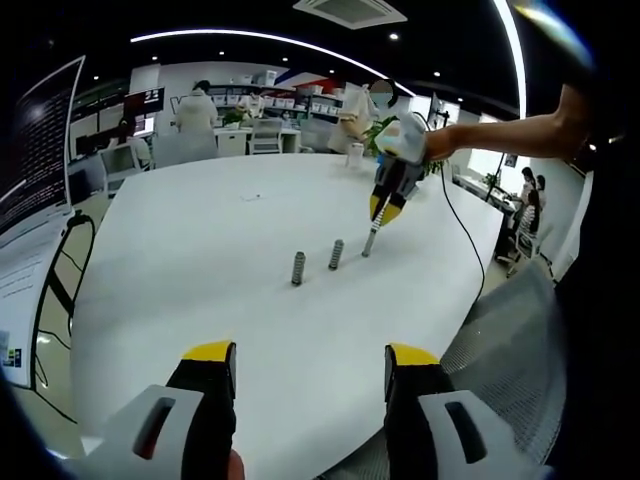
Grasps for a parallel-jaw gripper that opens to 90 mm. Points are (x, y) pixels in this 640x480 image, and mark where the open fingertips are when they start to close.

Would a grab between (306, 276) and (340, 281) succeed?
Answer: No

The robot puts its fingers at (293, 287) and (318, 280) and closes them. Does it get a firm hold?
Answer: No

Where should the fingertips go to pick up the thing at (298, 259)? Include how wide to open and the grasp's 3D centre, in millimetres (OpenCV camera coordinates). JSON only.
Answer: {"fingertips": [[287, 271], [308, 270]], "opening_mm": 32, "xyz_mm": [-24, 32, 313]}

